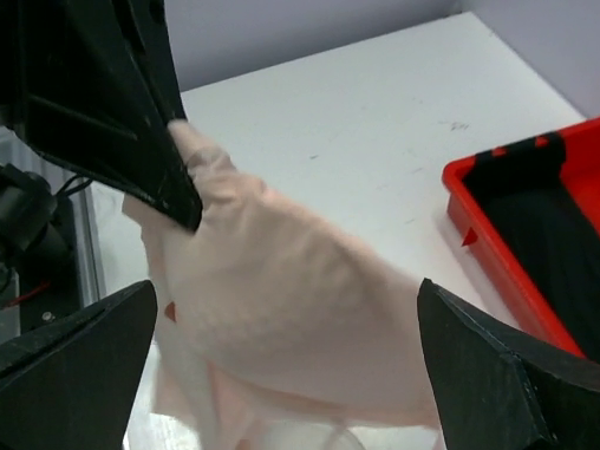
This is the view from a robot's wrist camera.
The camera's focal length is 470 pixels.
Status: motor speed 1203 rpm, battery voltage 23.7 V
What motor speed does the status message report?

The reported motor speed is 1203 rpm.

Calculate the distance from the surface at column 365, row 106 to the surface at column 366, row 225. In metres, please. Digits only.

0.218

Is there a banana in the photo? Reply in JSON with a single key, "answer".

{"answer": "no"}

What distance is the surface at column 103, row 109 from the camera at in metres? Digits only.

0.178

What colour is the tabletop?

The tabletop is white.

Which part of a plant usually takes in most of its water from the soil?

A plant usually takes in most of its water through its roots.

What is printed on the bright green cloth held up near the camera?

The cloth is pale pink, not green.

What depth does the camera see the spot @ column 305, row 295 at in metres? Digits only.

0.166

